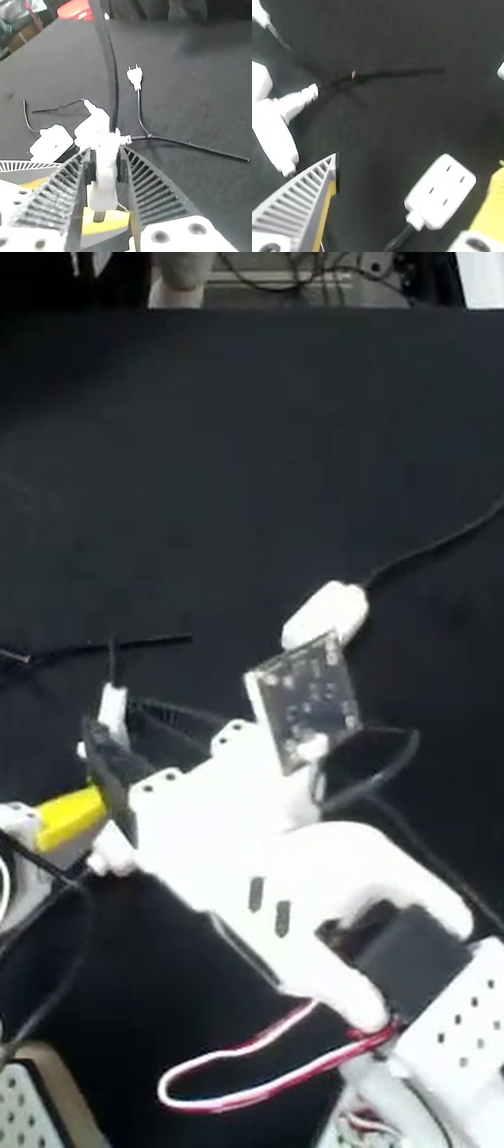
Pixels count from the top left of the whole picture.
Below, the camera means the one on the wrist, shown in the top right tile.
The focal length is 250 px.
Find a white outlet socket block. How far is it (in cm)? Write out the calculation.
Pixel: (439, 193)
Edge pixels: (409, 230), (461, 164)
Apparent span = √((461 - 409)² + (230 - 164)²) = 84 px
Physical span ≈ 6.1 cm
Depth = focal length · physical span / apparent span = 250 · 6.1 / 84 = 18.2 cm
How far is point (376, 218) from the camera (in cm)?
18.5
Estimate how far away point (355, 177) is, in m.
0.195
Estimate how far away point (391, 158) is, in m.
0.202
